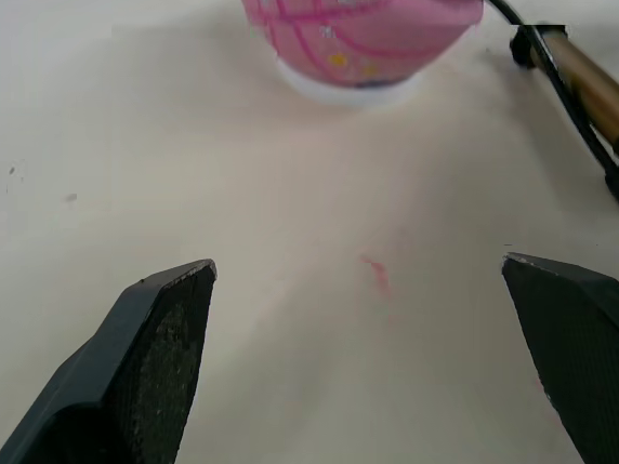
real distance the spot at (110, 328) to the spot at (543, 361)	3 in
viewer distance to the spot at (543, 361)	3 in
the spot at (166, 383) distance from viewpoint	3 in
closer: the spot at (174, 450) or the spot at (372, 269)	the spot at (174, 450)
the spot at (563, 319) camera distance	3 in
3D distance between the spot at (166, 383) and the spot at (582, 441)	3 in
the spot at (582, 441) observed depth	3 in
